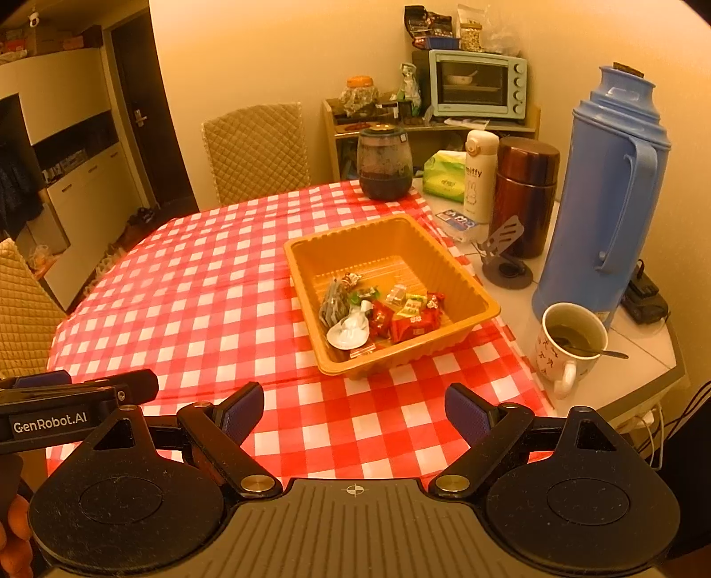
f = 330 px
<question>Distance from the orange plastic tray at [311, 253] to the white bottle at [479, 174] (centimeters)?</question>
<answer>35 centimeters</answer>
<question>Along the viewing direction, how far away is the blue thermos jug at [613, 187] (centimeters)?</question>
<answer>25 centimeters</answer>
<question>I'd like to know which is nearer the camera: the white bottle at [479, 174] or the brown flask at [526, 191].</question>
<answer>the brown flask</answer>
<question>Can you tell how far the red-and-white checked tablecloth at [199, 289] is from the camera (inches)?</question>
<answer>22 inches</answer>
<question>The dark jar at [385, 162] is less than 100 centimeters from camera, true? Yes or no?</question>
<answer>yes</answer>
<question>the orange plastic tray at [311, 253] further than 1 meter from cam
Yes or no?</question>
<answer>no</answer>
